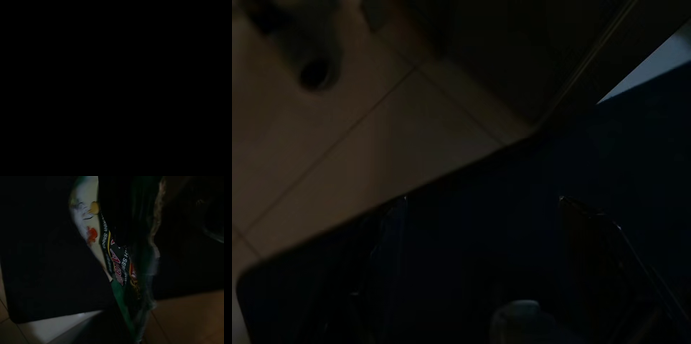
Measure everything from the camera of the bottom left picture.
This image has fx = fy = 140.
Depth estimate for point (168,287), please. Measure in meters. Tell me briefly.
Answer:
Point (168,287) sits 0.650 meters from the camera.
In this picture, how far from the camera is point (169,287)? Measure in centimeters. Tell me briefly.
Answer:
Point (169,287) is at a depth of 65.0 centimeters.
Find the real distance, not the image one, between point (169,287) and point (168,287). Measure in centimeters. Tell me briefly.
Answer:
The estimated distance from point (168,287) to point (169,287) is 0.5 centimeters.
